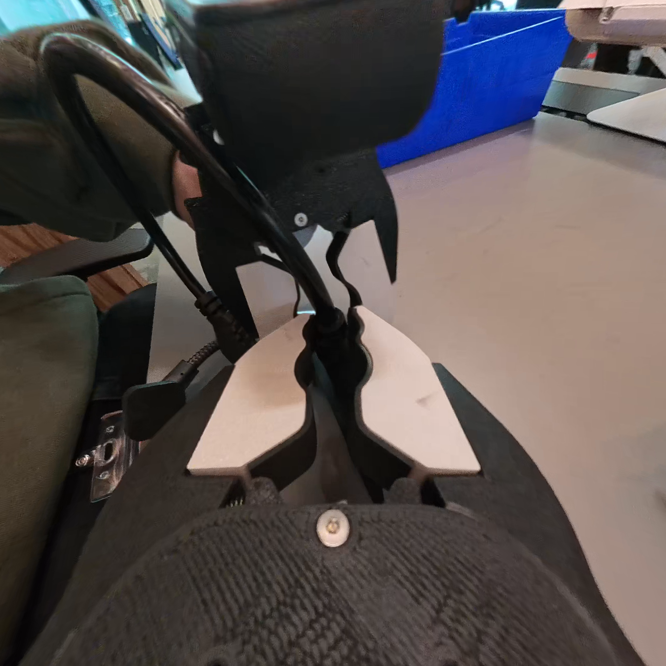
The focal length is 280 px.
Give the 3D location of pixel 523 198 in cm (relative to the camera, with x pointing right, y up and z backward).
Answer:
(20.0, 14.1, -29.2)

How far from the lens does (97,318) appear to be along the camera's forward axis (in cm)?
32.3

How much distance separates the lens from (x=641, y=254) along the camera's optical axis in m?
0.219

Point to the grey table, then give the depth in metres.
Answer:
[522, 288], 0.219 metres

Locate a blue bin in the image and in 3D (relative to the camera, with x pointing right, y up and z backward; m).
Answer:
[486, 90], at (0.194, 0.306, -0.353)

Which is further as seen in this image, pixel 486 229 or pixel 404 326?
pixel 486 229

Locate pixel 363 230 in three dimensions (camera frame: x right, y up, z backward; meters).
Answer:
(0.016, 0.053, -0.145)

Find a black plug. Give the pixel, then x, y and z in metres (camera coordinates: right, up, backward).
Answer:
[155,407], at (-0.109, -0.046, -0.171)

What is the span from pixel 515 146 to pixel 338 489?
0.456 meters

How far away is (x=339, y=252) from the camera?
14.6 cm

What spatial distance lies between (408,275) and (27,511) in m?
0.317

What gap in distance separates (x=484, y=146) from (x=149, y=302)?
1.548 feet

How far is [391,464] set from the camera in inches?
2.67

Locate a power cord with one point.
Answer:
(333, 348)

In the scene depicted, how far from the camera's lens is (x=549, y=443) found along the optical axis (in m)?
0.150

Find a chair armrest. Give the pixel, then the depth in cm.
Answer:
[83,252], 39.8 cm

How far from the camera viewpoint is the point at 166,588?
0.043 m

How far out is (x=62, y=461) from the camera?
0.666 feet

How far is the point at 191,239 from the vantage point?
363 millimetres

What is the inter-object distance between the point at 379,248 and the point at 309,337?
0.219ft

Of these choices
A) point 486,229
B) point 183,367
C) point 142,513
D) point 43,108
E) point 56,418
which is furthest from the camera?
point 486,229

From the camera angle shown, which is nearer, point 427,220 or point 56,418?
point 56,418
